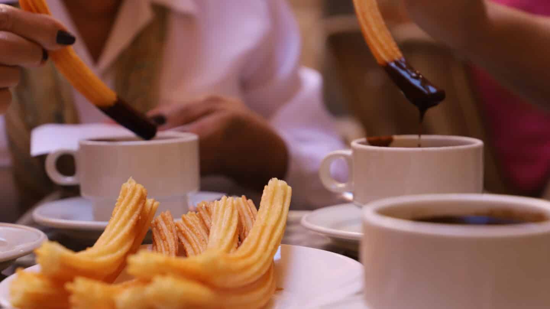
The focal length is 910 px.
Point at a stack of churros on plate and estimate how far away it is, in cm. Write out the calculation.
Position in the image: (173, 258)
Edge pixels: (10, 287), (281, 236)
Apparent size = √((281 − 10)² + (287 − 236)²) = 276 px
Real size ≈ 13.9 cm
Distance from the camera = focal length × real size ÷ apparent size = 910 × 13.9 ÷ 276 = 45.8 cm
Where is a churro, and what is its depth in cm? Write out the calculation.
Position in the image: (232, 261)
Edge pixels: (137, 277), (285, 223)
Apparent size = √((285 − 137)² + (277 − 223)²) = 158 px
Real size ≈ 7.8 cm
Distance from the camera = focal length × real size ÷ apparent size = 910 × 7.8 ÷ 158 = 44.9 cm
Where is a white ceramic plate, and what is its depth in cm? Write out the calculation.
Position in the image: (83, 212)
Edge pixels: (34, 219), (222, 194)
Apparent size = √((222 − 34)² + (219 − 194)²) = 190 px
Real size ≈ 14.9 cm
Distance from the camera = focal length × real size ÷ apparent size = 910 × 14.9 ÷ 190 = 71.4 cm
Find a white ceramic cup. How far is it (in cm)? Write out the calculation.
Position in the image: (408, 167)
Edge pixels: (319, 173), (482, 161)
Apparent size = √((482 − 319)² + (173 − 161)²) = 163 px
Real size ≈ 11.0 cm
Distance from the camera = focal length × real size ÷ apparent size = 910 × 11.0 ÷ 163 = 61.4 cm
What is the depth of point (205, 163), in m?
0.923
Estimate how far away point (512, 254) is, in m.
0.410
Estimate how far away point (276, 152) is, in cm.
98.6
